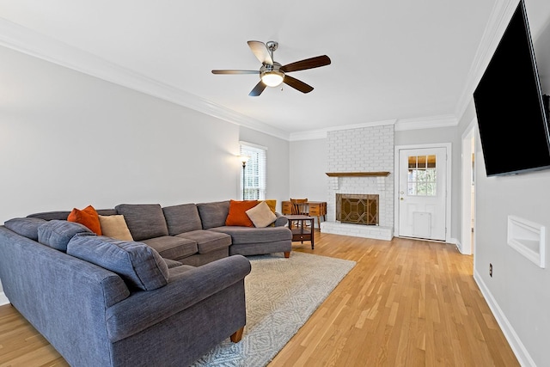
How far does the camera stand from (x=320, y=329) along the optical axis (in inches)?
83.9

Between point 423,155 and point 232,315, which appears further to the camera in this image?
point 423,155

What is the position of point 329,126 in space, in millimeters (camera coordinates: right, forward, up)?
(1370, 6410, 1424)

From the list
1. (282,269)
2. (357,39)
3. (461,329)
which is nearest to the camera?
(461,329)

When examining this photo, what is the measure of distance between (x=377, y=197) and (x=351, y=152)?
1.23m

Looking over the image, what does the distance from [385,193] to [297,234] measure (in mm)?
2515

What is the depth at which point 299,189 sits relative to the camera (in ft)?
23.5

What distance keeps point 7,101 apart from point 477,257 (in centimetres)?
546

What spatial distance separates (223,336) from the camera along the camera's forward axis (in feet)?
5.75

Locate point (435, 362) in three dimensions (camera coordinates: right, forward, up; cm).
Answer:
(110, 174, -122)

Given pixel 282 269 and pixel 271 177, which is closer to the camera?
pixel 282 269

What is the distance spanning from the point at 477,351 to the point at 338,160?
4.89 meters

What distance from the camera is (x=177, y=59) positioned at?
9.96ft

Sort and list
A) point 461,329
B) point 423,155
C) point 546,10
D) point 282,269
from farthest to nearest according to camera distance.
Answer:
point 423,155 → point 282,269 → point 461,329 → point 546,10

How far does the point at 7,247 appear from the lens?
205 cm

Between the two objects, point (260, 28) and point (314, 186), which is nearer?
point (260, 28)

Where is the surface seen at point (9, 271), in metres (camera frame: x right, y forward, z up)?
(-2.20, 2.12, -0.73)

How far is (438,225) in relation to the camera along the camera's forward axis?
5.37 metres

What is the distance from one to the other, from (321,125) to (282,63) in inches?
134

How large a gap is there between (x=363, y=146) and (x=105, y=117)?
16.8 ft

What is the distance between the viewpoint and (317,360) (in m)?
1.76

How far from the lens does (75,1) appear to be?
6.86ft

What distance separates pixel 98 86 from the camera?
10.3ft
